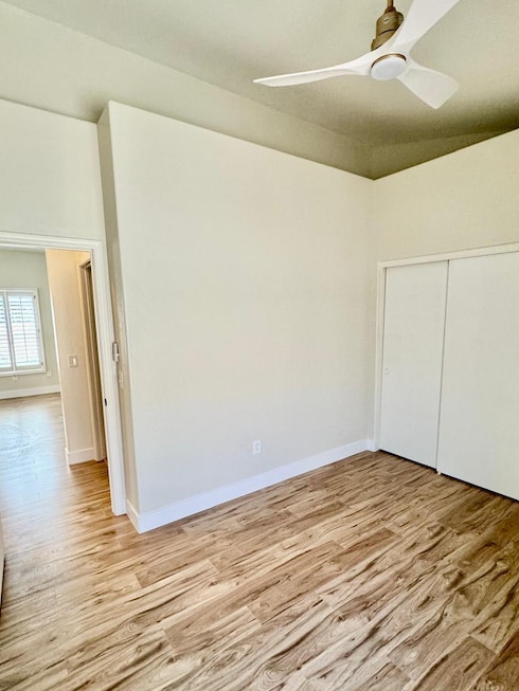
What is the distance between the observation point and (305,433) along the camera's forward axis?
3474mm

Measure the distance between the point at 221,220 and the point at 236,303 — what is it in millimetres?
643

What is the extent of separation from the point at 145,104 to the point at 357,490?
11.7 ft

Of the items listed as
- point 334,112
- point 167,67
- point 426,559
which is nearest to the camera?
point 426,559

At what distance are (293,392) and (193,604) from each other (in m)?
1.89

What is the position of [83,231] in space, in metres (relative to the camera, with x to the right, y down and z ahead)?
(-1.24, -0.79, 2.62)

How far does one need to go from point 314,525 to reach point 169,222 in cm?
248

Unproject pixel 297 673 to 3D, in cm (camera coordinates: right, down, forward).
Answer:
(17, 149, 151)

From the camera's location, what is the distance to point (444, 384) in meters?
3.27

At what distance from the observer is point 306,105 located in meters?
3.32

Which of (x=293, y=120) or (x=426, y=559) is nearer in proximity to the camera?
(x=426, y=559)

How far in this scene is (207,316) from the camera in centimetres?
281

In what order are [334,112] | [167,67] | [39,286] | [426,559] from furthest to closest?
[39,286], [334,112], [167,67], [426,559]

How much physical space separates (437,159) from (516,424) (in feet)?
7.81

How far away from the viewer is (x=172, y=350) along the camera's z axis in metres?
2.67

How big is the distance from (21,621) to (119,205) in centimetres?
248

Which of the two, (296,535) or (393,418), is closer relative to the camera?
(296,535)

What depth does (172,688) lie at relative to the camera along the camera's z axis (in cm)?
148

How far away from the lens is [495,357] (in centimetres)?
291

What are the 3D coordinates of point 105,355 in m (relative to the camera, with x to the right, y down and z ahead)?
(-1.18, 0.09, 2.77)

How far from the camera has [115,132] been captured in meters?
2.41

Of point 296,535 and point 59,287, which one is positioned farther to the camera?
point 59,287

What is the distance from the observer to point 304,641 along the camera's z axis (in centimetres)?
167
